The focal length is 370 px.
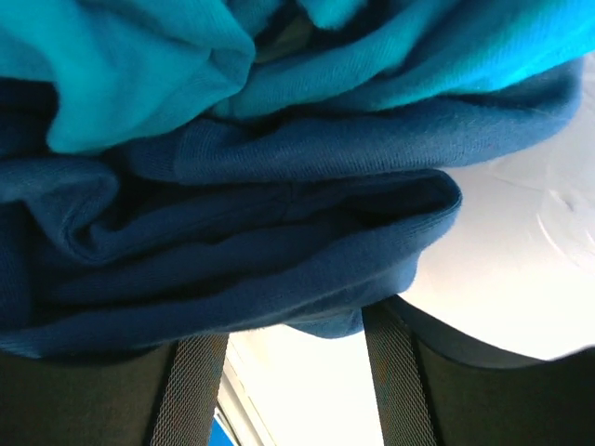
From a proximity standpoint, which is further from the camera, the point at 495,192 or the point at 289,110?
the point at 495,192

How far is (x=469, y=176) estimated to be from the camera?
174 millimetres

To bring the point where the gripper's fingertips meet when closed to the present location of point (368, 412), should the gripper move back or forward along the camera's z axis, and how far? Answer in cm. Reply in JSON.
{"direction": "forward", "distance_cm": 13.4}

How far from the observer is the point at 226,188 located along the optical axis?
0.082m

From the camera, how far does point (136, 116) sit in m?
0.067

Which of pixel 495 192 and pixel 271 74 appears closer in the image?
pixel 271 74

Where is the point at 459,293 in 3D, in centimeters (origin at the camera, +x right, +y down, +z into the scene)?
(8.6, 3.5, 19.4)

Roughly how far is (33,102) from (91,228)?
28 millimetres

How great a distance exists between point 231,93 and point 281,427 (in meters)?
0.407

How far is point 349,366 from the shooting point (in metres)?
0.283

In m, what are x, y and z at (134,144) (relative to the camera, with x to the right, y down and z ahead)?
(-0.036, -0.018, 0.079)

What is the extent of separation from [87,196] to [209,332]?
0.137ft

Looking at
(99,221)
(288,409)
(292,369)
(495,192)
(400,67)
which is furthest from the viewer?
(288,409)

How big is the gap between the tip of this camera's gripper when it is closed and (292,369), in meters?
0.232

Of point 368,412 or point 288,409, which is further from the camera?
point 288,409

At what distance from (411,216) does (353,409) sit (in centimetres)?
26.1

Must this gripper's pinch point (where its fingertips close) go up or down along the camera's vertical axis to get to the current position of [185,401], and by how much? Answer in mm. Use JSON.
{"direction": "down", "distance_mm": 22}

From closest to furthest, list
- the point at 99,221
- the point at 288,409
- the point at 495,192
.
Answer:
the point at 99,221, the point at 495,192, the point at 288,409

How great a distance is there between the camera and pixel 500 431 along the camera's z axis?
0.049 metres

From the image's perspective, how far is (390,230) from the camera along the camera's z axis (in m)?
0.077

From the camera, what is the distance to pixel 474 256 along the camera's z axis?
18.3 cm

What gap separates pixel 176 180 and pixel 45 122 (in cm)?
2.9

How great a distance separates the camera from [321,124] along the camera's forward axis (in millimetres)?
72

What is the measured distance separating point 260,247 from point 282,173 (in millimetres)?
17

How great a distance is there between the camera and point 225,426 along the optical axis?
39.1 centimetres

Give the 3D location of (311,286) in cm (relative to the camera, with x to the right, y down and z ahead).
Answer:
(0.3, 1.2, 7.6)

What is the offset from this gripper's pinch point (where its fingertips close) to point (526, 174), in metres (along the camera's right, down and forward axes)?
(0.100, -0.042, 0.006)
